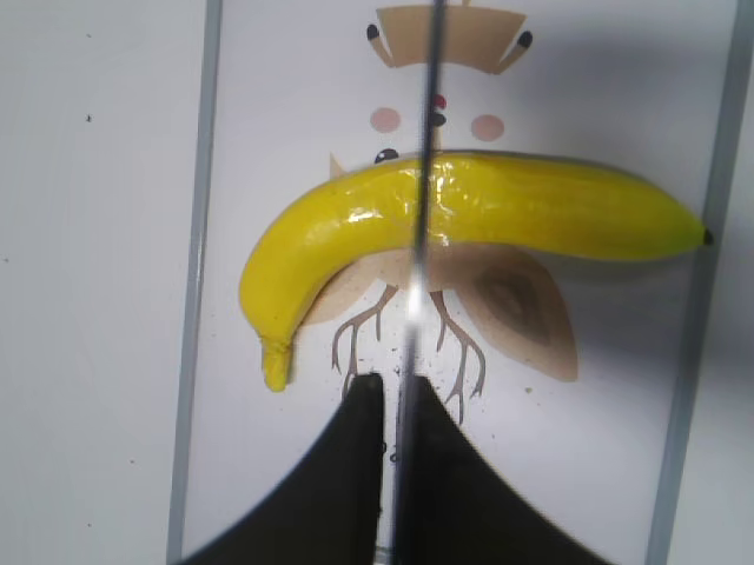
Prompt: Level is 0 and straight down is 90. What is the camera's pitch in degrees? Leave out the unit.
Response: 72

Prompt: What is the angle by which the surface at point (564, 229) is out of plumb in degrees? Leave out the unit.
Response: 79

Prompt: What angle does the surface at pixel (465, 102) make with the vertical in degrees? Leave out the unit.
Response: 88

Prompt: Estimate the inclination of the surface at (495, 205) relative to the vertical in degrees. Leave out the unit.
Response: 70

